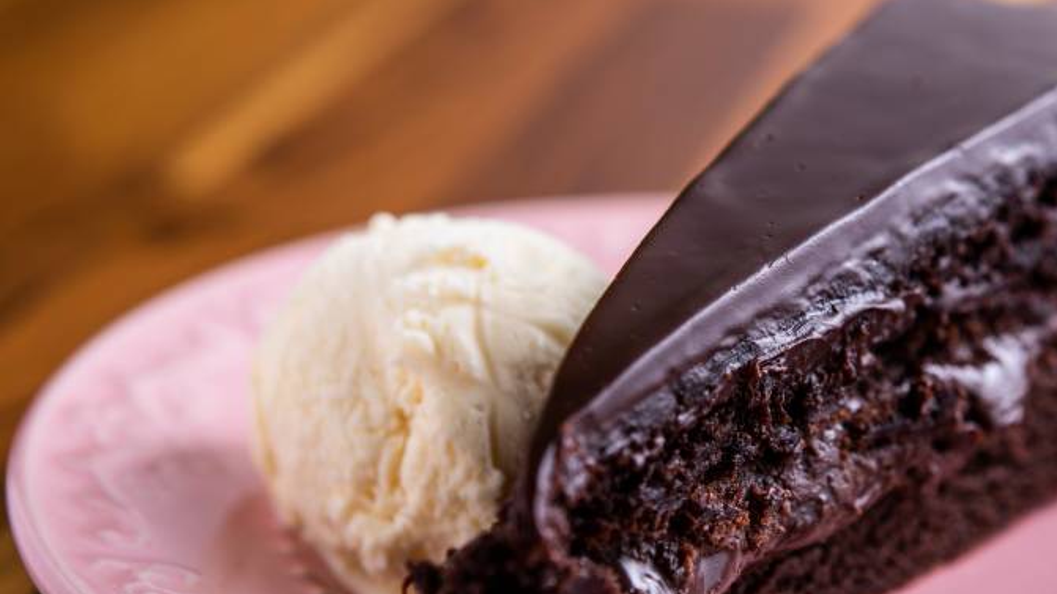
Is the scoop of vanilla ice cream more than 30 mm in width?
[1] No
[2] Yes
[2] Yes
